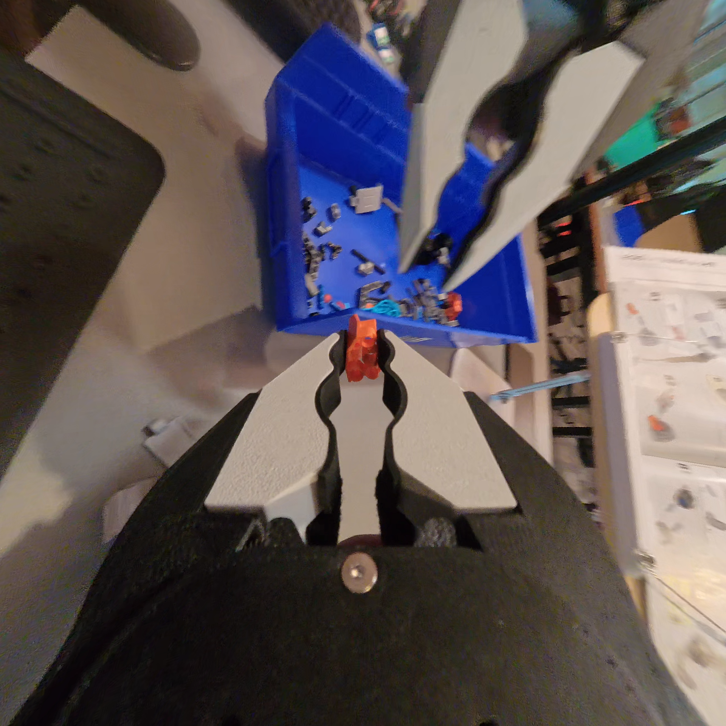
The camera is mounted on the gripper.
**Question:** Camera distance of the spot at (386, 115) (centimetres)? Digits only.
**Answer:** 27.8

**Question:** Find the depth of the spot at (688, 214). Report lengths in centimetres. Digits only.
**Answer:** 151.3

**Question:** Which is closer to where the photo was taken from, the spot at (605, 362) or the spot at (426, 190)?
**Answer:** spot at (426, 190)

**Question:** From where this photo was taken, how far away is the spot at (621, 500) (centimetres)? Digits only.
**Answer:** 25.4

